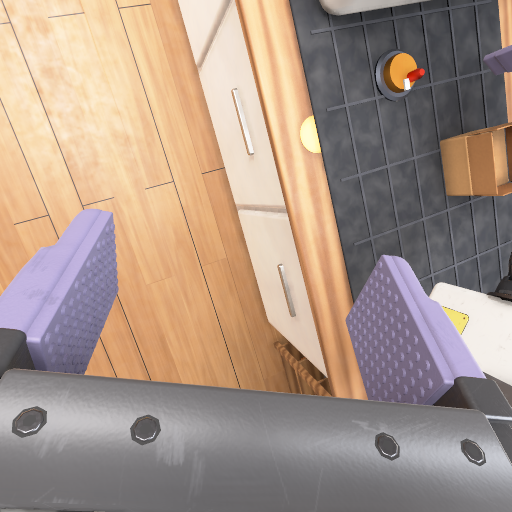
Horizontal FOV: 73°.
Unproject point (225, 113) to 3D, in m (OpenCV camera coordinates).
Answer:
(-0.111, -0.521, 1.250)

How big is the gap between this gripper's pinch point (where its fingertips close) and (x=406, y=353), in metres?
0.06

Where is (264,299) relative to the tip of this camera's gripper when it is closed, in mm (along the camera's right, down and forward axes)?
(44, 199, 1483)

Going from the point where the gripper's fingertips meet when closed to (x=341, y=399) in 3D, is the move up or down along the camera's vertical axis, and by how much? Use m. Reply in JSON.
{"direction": "down", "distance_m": 0.022}

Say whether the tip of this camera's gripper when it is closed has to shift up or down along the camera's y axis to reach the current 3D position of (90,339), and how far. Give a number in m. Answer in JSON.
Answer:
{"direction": "down", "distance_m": 0.020}

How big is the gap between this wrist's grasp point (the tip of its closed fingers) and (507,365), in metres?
0.54

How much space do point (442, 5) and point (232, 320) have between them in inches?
55.06

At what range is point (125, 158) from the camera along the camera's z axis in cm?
144.6

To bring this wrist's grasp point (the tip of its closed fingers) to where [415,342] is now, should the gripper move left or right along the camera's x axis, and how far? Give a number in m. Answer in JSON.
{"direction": "right", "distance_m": 0.050}

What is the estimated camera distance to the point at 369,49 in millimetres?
748

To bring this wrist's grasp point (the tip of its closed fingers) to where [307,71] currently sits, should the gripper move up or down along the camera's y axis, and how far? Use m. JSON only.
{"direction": "up", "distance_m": 0.393}

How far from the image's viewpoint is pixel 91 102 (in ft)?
4.51

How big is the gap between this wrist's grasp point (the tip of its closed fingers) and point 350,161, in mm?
720

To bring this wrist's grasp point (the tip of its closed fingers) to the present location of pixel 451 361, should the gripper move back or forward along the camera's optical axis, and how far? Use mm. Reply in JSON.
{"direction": "back", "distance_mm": 40}

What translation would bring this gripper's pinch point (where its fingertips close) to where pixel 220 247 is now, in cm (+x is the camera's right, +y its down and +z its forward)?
(-16.5, -4.7, 150.2)

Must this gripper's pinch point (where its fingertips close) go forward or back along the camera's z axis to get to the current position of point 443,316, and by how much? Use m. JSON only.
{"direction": "back", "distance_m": 0.026}

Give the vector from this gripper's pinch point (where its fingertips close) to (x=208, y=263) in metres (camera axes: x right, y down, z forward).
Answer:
(-0.222, 0.029, 1.496)

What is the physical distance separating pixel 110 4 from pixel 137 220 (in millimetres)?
849

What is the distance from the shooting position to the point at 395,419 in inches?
2.65

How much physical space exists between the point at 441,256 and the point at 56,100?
1.47 meters
